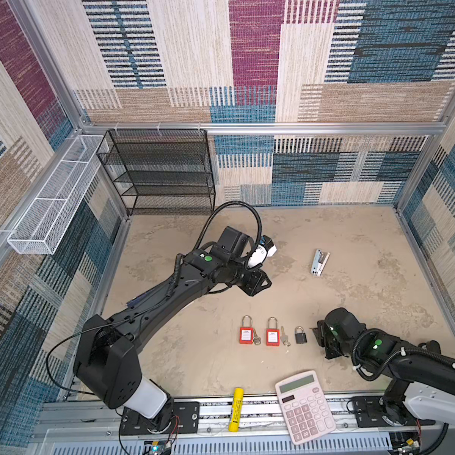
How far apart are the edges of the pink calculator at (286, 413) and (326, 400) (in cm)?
11.2
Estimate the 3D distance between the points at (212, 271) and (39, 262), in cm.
52.4
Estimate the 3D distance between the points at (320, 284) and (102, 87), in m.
0.936
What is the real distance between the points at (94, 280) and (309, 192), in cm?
90.3
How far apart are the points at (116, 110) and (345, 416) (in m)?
1.125
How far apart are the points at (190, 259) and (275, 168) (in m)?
0.677
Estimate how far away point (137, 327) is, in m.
0.449
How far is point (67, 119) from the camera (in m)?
0.908
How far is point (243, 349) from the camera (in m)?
0.855
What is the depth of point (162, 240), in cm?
115.4
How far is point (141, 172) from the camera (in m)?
1.114
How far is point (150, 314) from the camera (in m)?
0.472
